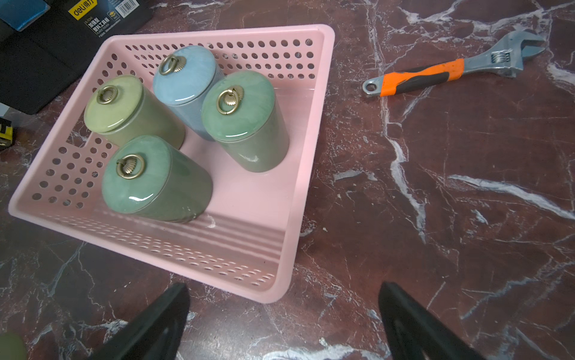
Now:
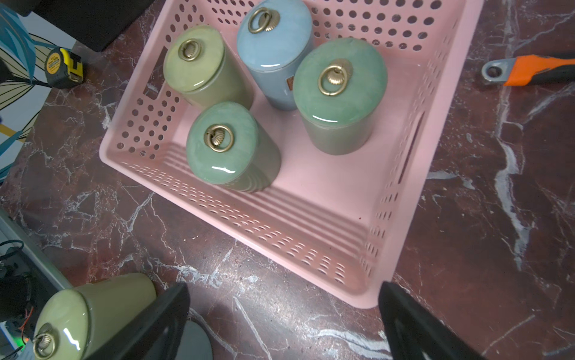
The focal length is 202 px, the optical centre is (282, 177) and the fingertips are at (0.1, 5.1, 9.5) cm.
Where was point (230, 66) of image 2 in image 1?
[152, 107]
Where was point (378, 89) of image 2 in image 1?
[266, 105]
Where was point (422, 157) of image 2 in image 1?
[306, 151]
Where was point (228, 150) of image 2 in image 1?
[140, 176]
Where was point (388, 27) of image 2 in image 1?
[284, 63]
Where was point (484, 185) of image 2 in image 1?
[384, 175]
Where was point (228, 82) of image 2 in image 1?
[152, 121]
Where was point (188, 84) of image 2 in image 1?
[107, 125]
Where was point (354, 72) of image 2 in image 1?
[245, 93]
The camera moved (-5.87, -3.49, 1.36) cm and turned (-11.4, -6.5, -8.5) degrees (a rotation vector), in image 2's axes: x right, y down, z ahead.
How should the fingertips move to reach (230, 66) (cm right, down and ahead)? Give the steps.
In image 1: (152, 107)
Lens distortion: small
Corrected for the turn = (152, 107) rotated by (11.4, 6.5, 8.5) degrees = (186, 46)
Shift in x = 186 - 230 = -44 px
Pixels from centre = 186 - 282 = -96 px
Depth = (focal length × move right - pixels from centre × move ahead) / shift = (202 × (-5.87) - (-96) × 1.36) / (-44) = (-1185.74 - (-130.56)) / (-44) = -1055.18 / (-44) = 24.0 cm
Right of the camera ≈ -6.2 cm
Down from the camera ≈ -12.2 cm
Offset = (right, down, depth) - fingertips = (-6.2, -12.2, 24.0) - (0.1, 5.1, 9.5) = (-6.3, -17.3, 14.5) cm
Would closing now pinch that exact spot? no
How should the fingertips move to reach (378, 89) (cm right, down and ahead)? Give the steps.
In image 1: (266, 105)
Lens distortion: small
Corrected for the turn = (266, 105) rotated by (11.4, 6.5, 8.5) degrees = (304, 56)
Shift in x = 304 - 378 = -74 px
Pixels from centre = 304 - 282 = 22 px
Depth = (focal length × move right - pixels from centre × move ahead) / shift = (202 × (-5.87) - 22 × 1.36) / (-74) = (-1185.74 - 29.92) / (-74) = -1215.66 / (-74) = 16.4 cm
Right of the camera ≈ 7.8 cm
Down from the camera ≈ -6.7 cm
Offset = (right, down, depth) - fingertips = (7.8, -6.7, 16.4) - (0.1, 5.1, 9.5) = (7.7, -11.8, 6.9) cm
Would closing now pinch that exact spot? no
